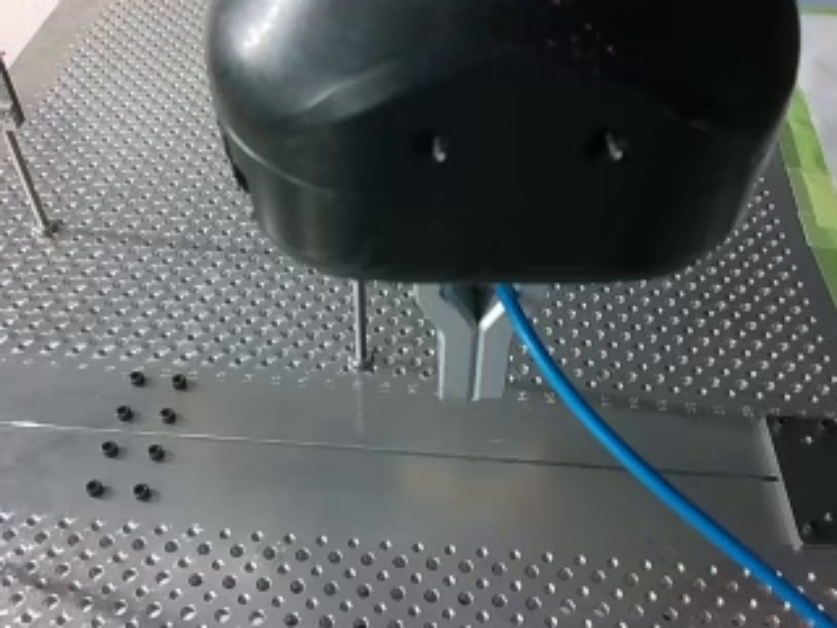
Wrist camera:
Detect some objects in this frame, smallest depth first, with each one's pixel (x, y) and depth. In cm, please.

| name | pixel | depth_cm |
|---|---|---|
| thin metal rod | [362, 357] | 58.8 |
| thin metal rod | [43, 223] | 66.8 |

